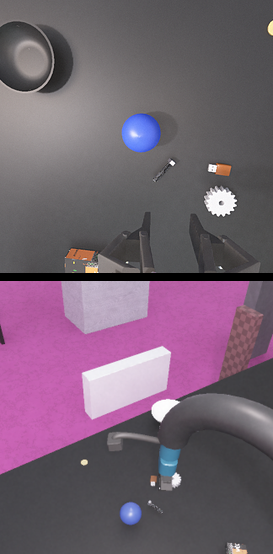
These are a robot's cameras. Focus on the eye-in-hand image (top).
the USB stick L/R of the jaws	right
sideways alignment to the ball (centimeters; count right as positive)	-3
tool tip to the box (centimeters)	24
